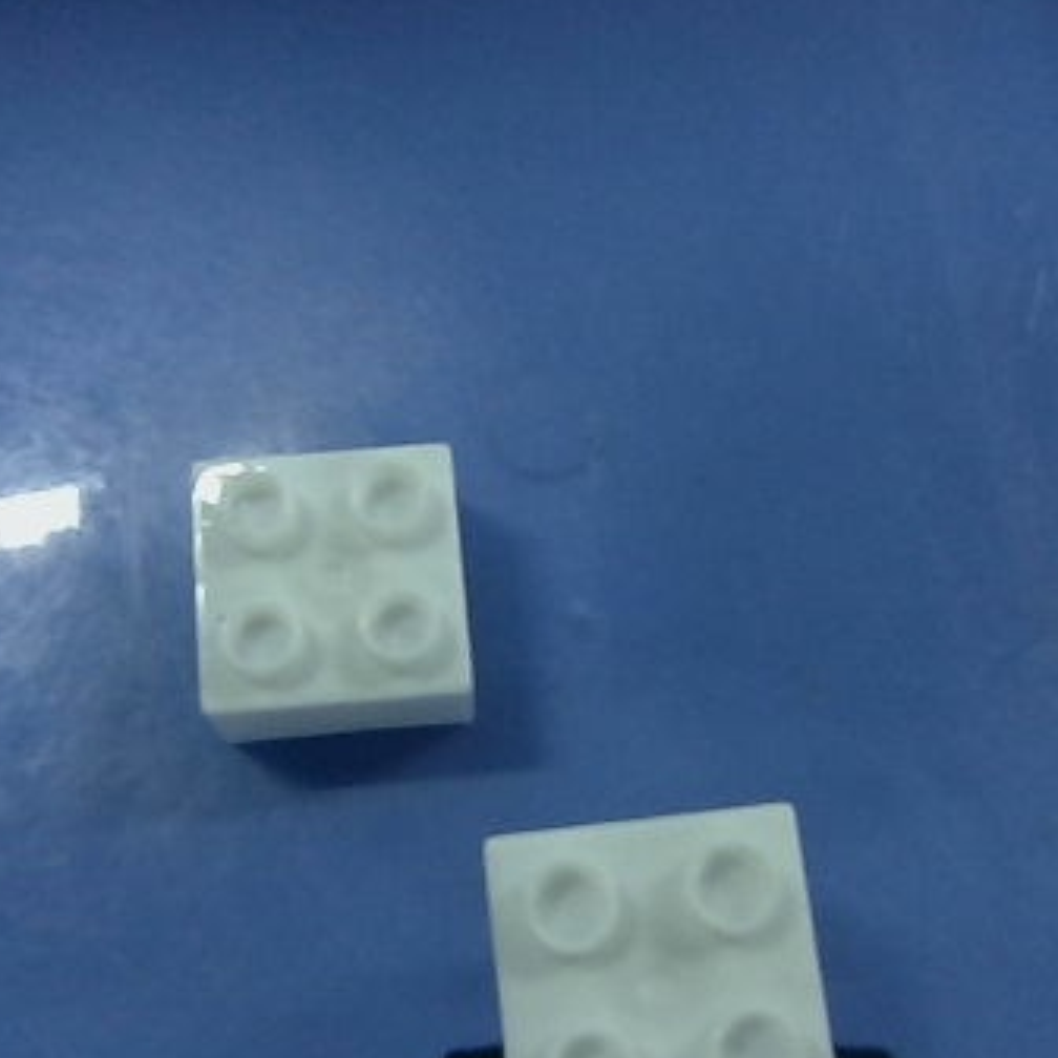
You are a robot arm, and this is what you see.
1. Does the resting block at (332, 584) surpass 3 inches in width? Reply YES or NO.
NO
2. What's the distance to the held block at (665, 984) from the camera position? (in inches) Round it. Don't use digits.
six inches
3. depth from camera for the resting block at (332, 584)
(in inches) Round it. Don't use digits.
seven inches
